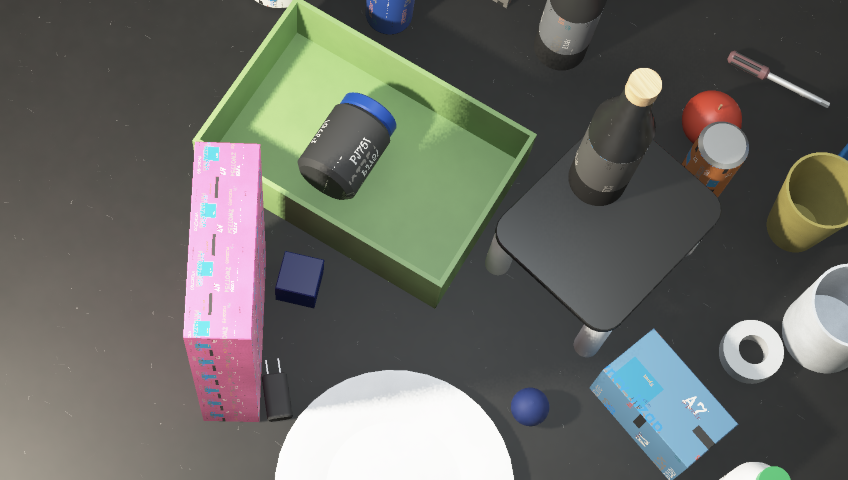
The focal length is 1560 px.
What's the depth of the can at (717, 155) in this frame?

Measured from the camera, the can at (717, 155) is 159 centimeters away.

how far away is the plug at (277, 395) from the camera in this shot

The range from the camera to the plug at (277, 395) is 159 centimeters.

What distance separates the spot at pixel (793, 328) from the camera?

The spot at pixel (793, 328) has a depth from the camera of 164 centimeters.

